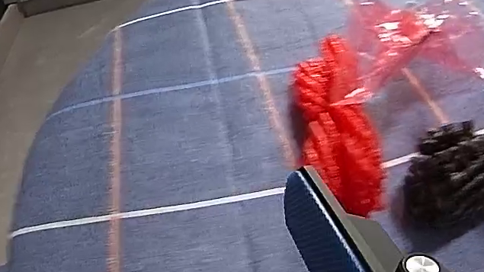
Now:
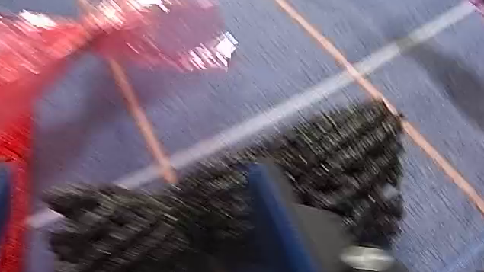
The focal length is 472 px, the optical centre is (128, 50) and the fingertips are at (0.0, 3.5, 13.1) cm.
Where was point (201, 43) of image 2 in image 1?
[479, 57]
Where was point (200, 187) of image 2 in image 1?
out of view
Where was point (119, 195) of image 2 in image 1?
[472, 137]
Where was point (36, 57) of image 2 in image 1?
[406, 37]
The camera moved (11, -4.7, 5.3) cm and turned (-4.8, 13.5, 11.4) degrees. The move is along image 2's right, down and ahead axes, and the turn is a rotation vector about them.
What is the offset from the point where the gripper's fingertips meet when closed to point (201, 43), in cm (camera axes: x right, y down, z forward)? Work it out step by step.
Same point in image 1: (479, 57)
Lens distortion: too large to triangulate
Estimated depth ≈ 19.1 cm
Right of the camera = (x - centre x) × depth / focal length = (201 - 128) × 19.1 / 472 = 3.0 cm
Down from the camera = (y - centre y) × depth / focal length = (43 - 50) × 19.1 / 472 = -0.3 cm
From the fingertips = (right, down, depth) - fingertips = (3.0, -0.3, 19.1) - (0.0, 3.5, 13.1) = (3.0, -3.8, 6.0) cm
Between the fingers? no
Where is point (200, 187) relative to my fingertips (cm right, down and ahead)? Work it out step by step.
Same point in image 1: out of view, so can't triangulate
Estimated depth ≈ 13.6 cm
Right of the camera ≈ 2.2 cm
Down from the camera ≈ 4.1 cm
From the fingertips = (right, down, depth) - fingertips = (2.2, 4.1, 13.6) - (0.0, 3.5, 13.1) = (2.2, 0.6, 0.5) cm
Between the fingers? maybe
